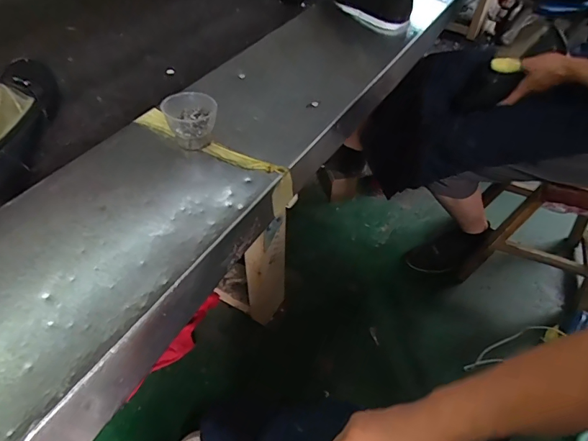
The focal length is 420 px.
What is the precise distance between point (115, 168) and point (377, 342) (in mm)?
852

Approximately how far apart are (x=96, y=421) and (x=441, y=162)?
0.85 m

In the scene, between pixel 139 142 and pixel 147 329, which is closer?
pixel 147 329

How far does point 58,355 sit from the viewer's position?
14.42 inches

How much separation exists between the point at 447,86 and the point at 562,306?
780mm

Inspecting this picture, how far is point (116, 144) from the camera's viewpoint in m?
0.54

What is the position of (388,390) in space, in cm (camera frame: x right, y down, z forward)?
(23.8, 42.7, 104.2)

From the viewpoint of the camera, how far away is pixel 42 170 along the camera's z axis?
570 mm

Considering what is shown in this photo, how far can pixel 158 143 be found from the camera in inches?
21.49

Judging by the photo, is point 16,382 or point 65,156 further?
point 65,156

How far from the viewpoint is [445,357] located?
1.11 metres

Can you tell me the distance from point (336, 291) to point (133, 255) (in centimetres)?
83.8

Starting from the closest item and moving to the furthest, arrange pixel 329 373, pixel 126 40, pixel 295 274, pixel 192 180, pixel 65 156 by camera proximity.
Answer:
pixel 192 180
pixel 65 156
pixel 126 40
pixel 329 373
pixel 295 274

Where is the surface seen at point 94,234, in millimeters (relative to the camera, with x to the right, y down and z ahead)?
(-204, 15, 446)

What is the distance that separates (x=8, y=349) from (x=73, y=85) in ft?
1.58

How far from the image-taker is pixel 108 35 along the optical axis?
0.81 metres

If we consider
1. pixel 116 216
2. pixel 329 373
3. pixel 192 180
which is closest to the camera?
pixel 116 216

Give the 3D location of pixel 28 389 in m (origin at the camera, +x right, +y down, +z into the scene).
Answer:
(-0.211, 0.135, 0.347)

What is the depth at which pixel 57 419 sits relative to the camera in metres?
0.33

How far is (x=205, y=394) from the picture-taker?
101.3cm

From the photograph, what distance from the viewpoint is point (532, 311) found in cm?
120.8

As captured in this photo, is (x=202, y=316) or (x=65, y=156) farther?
(x=202, y=316)

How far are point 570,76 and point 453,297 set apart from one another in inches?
25.83
